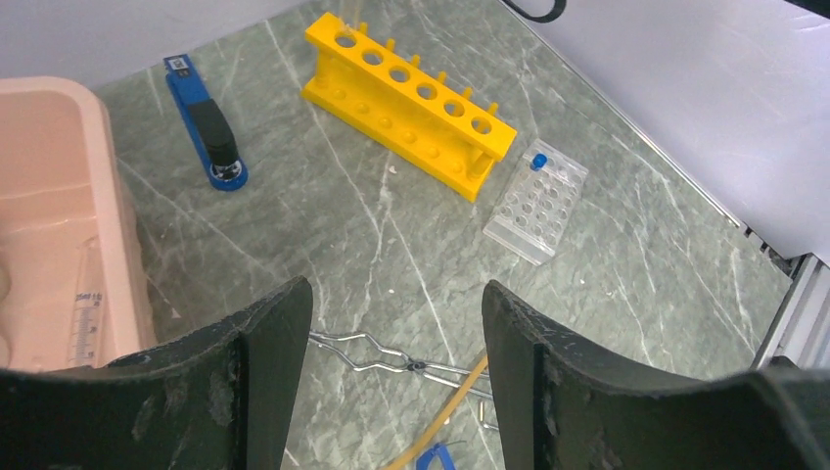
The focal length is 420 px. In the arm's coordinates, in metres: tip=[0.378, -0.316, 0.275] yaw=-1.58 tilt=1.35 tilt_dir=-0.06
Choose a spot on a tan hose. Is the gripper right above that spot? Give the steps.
Tan hose: at (422, 443)
Going straight down, the gripper lands at: (339, 381)
Error right in the image ≈ 0.077 m
Error up in the image ≈ -0.049 m
Image right, in the arm's axes = (cos(yaw), sin(yaw)) = (cos(-1.58), sin(-1.58)) = (-0.009, -1.000)
Image up, in the arm's axes = (-sin(yaw), cos(yaw)) = (1.000, -0.009)
Move = error right × image right + error up × image up = 0.077 × (-0.009, -1.000) + (-0.049) × (1.000, -0.009) = (-0.050, -0.077) m
Target = tip + move = (0.378, -0.316) + (-0.050, -0.077) = (0.328, -0.393) m
Distance to move = √((-0.050)² + (-0.077)²) = 0.092 m
Lined up (within 0.02 m)? 0.092 ≥ 0.02, so no
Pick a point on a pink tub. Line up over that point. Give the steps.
Pink tub: at (65, 206)
Going straight down, the gripper lands at: (339, 381)
Error right in the image ≈ -0.249 m
Error up in the image ≈ 0.128 m
Image right, in the arm's axes = (cos(yaw), sin(yaw)) = (cos(-1.58), sin(-1.58)) = (-0.009, -1.000)
Image up, in the arm's axes = (-sin(yaw), cos(yaw)) = (1.000, -0.009)
Move = error right × image right + error up × image up = -0.249 × (-0.009, -1.000) + 0.128 × (1.000, -0.009) = (0.130, 0.248) m
Target = tip + move = (0.378, -0.316) + (0.130, 0.248) = (0.508, -0.068) m
Distance to move = √(0.130² + 0.248²) = 0.280 m
Lined up already (within 0.02 m)? 0.280 ≥ 0.02, so no
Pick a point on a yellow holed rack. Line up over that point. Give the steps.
Yellow holed rack: at (474, 141)
Going straight down, the gripper lands at: (339, 381)
Error right in the image ≈ 0.103 m
Error up in the image ≈ 0.217 m
Image right, in the arm's axes = (cos(yaw), sin(yaw)) = (cos(-1.58), sin(-1.58)) = (-0.009, -1.000)
Image up, in the arm's axes = (-sin(yaw), cos(yaw)) = (1.000, -0.009)
Move = error right × image right + error up × image up = 0.103 × (-0.009, -1.000) + 0.217 × (1.000, -0.009) = (0.216, -0.105) m
Target = tip + move = (0.378, -0.316) + (0.216, -0.105) = (0.594, -0.421) m
Distance to move = √(0.216² + (-0.105)²) = 0.240 m
Lined up already (within 0.02 m)? 0.240 ≥ 0.02, so no
